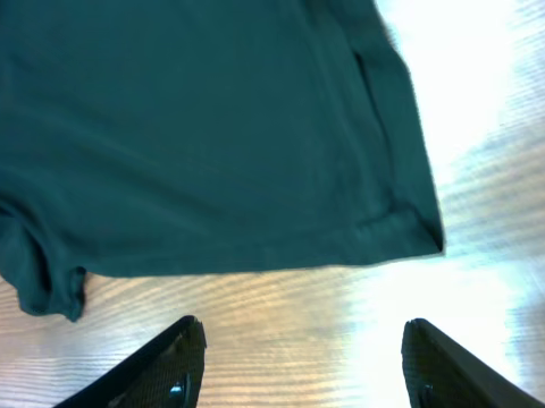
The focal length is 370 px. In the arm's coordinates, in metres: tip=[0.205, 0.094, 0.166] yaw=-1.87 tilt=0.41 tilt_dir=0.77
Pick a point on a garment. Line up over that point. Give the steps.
Garment: pixel (183, 134)
Spot straight below the gripper: (395, 198)
Gap right in the picture ≈ -0.181 m
Gap up in the picture ≈ 0.040 m
Picture right, in the arm's axes = (cos(yaw), sin(yaw)) = (cos(-1.87), sin(-1.87)) = (-0.295, -0.956)
Picture up, in the arm's axes = (-sin(yaw), cos(yaw)) = (0.956, -0.295)
Move = gap right × picture right + gap up × picture up = -0.181 × (-0.295, -0.956) + 0.040 × (0.956, -0.295) = (0.092, 0.161) m
New position = tip + move = (0.205, 0.094) + (0.092, 0.161) = (0.297, 0.255) m
Length of the move = √(0.092² + 0.161²) = 0.185 m
Lined up to begin with (within 0.02 m)? 0.185 ≥ 0.02, so no
